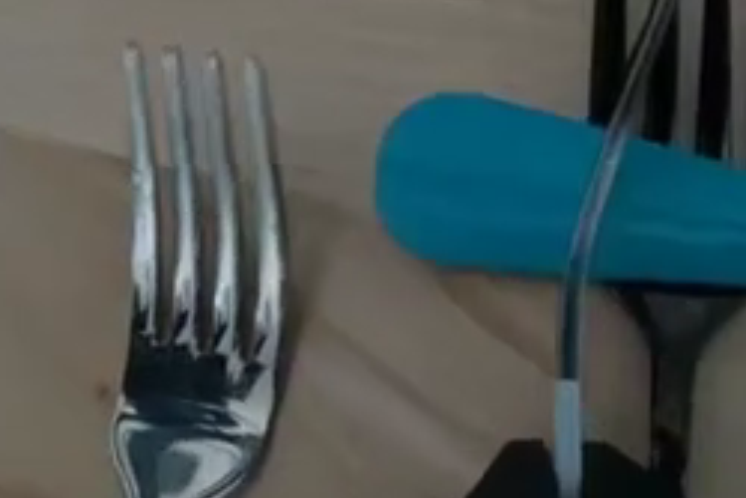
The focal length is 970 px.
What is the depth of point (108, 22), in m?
0.127
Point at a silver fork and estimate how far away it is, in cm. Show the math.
Pixel: (195, 413)
Edge pixels: (127, 359), (279, 366)
Size in pixels = √((279 − 127)² + (366 − 359)²) = 152 px
True size ≈ 1.9 cm
Distance = focal length × true size ÷ size in pixels = 970 × 1.9 ÷ 152 = 12.1 cm
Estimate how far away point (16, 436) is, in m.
0.123
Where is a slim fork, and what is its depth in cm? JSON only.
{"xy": [678, 314], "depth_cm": 10.7}
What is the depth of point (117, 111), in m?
0.125
